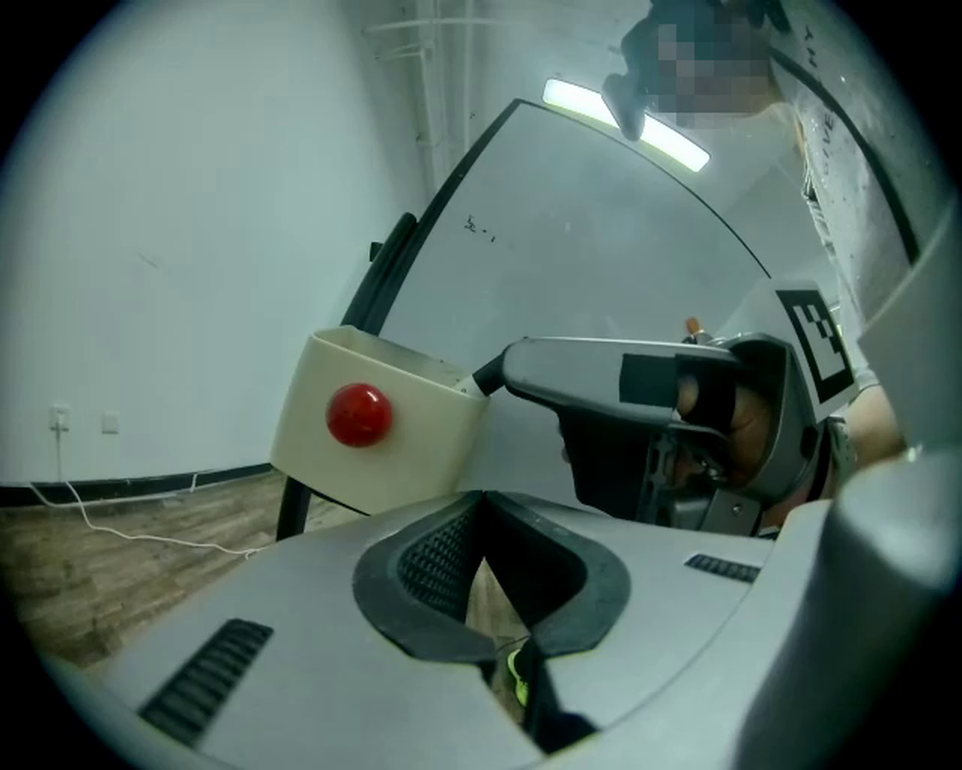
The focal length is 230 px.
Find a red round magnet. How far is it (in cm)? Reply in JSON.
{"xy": [358, 414], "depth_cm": 9.1}
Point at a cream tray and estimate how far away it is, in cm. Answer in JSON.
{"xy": [414, 438], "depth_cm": 11.1}
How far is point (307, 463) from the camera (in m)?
0.102
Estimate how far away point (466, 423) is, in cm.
11.7
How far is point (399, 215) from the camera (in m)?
1.988
